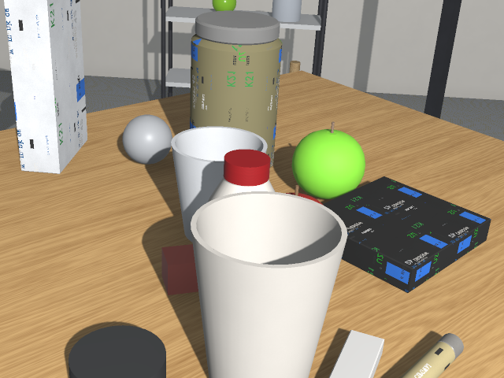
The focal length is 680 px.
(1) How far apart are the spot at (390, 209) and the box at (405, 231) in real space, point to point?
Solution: 3.9 centimetres
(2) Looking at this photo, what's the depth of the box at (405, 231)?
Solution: 54.0 centimetres
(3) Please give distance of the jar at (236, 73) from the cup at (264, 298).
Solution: 31.3 centimetres
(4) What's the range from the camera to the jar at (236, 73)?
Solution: 60.9 centimetres
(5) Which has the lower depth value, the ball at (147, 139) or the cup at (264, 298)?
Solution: the cup
